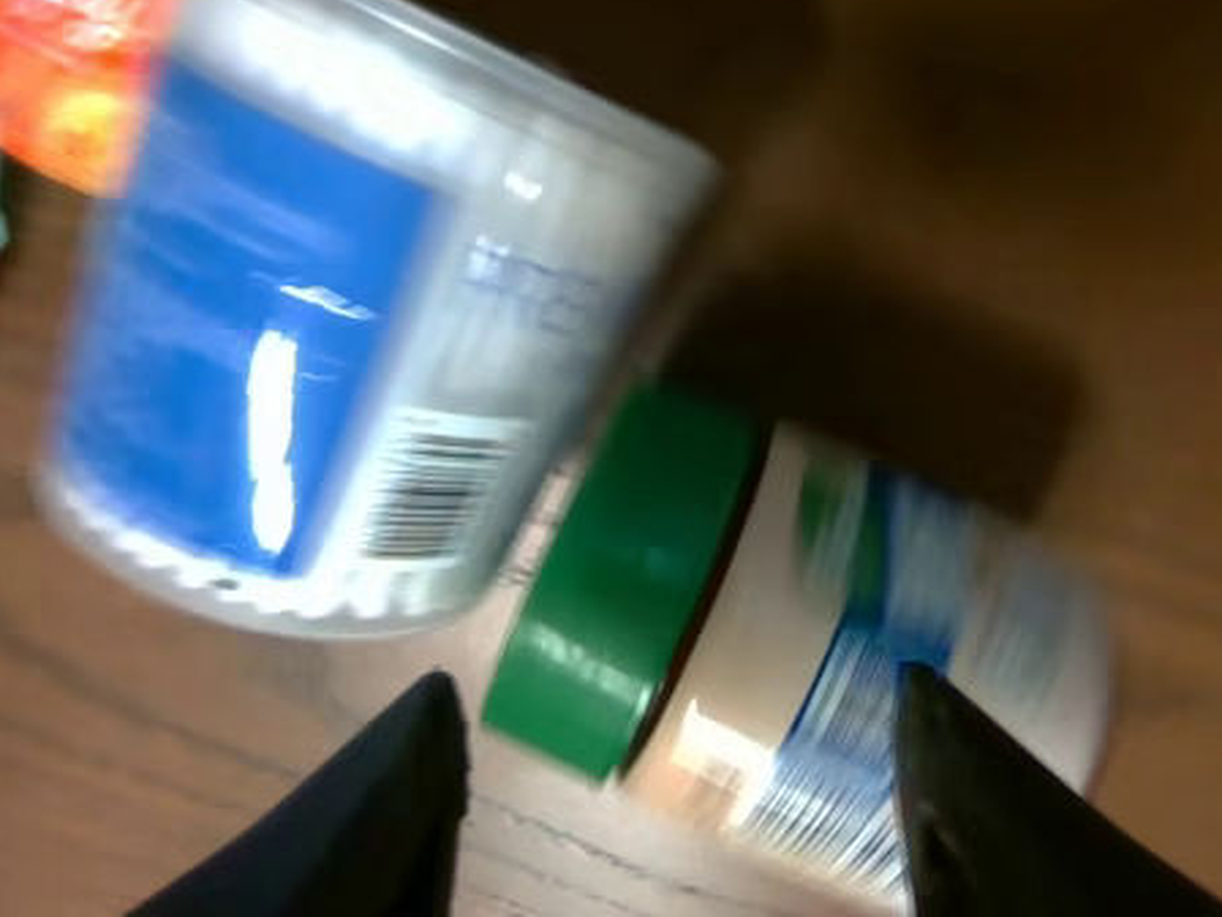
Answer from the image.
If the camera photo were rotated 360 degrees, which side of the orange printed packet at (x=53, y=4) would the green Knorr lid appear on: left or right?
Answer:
Right.
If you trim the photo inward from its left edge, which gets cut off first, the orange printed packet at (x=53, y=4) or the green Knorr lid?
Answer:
The orange printed packet.
